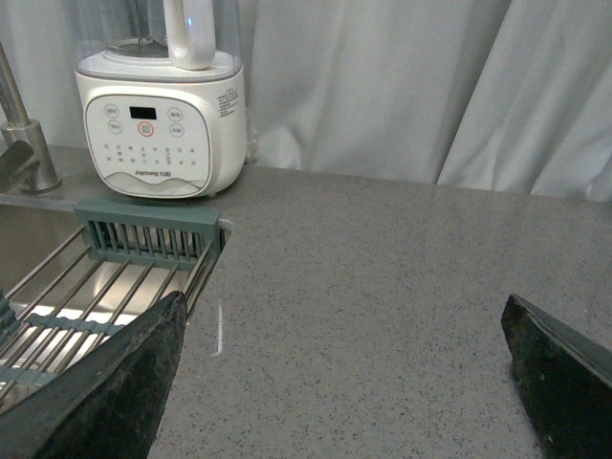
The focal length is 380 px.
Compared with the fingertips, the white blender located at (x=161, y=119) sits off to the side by 7.1 in to the left.
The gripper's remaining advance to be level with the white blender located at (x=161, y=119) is 15.0 in.
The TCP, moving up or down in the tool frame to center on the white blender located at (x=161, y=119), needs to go 1.6 in down.
